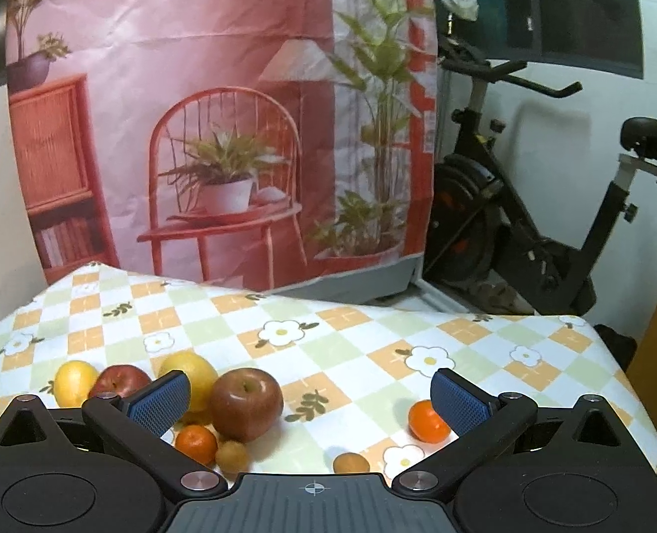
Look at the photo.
Q1. What's the distance from my viewpoint to the checked tabletop seen at (352, 336), in centimetres? Answer in a sentence.
A1. From the viewpoint of this photo, the checked tabletop seen at (352, 336) is 44.2 cm away.

Q2. Any idea how far the checked tabletop seen at (352, 336) is from the tangerine seen at (197, 443), in centimetres? Answer in a sentence.
A2. The tangerine seen at (197, 443) lies at a distance from the checked tabletop seen at (352, 336) of about 23.3 cm.

Q3. What depth would a depth sensor at the camera report for the tangerine seen at (197, 443), in centimetres? Answer in a sentence.
A3. Looking through the camera, the tangerine seen at (197, 443) is about 26.1 cm away.

